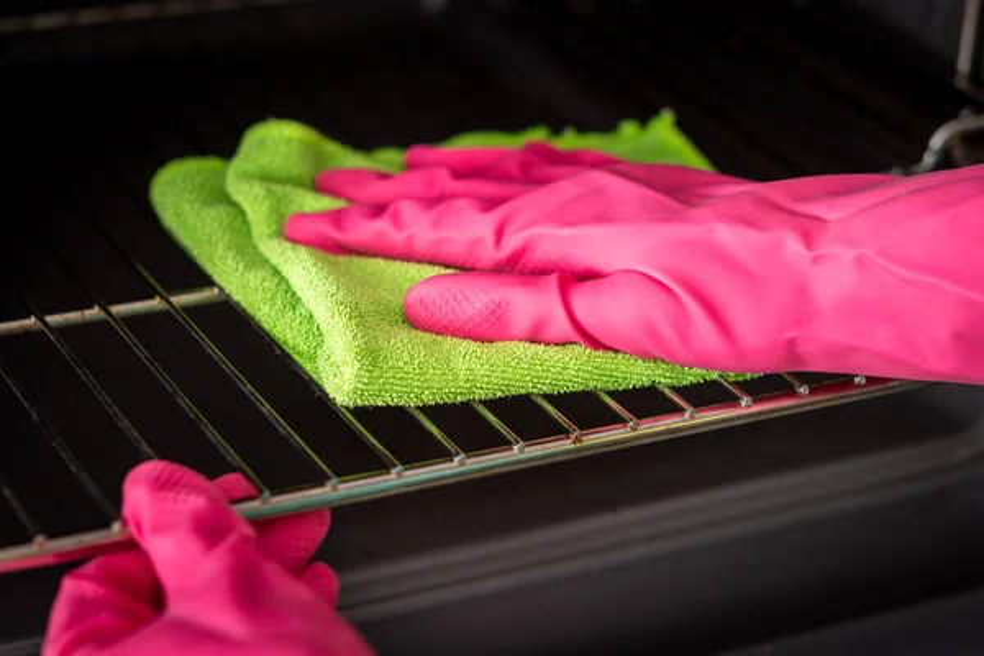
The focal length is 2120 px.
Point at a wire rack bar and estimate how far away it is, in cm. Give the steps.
Location: (220, 358)
Endpoints: (89, 217), (335, 486)
Size in pixels = sqrt((335 - 89)^2 + (486 - 217)^2) = 365 px
Real size: about 13.5 cm
Depth = focal length * real size / size in pixels = 2120 * 13.5 / 365 = 78.4 cm
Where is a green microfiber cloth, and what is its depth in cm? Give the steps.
Location: (373, 289)
Endpoints: (161, 220), (712, 373)
Size in pixels = sqrt((712 - 161)^2 + (373 - 220)^2) = 572 px
Real size: about 23.0 cm
Depth = focal length * real size / size in pixels = 2120 * 23.0 / 572 = 85.2 cm
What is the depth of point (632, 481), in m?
0.896
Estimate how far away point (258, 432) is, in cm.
88.5
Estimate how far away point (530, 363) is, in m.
0.814
